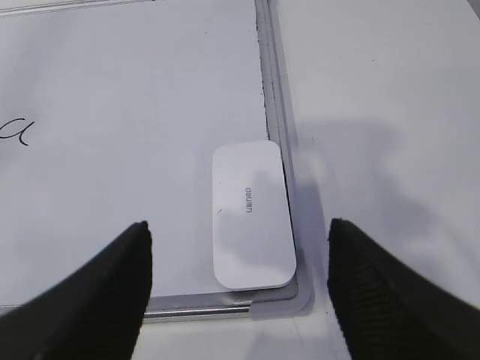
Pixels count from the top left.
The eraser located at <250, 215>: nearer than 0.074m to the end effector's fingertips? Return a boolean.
false
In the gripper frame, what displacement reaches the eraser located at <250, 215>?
right 0.012m; down 0.081m; forward 0.146m
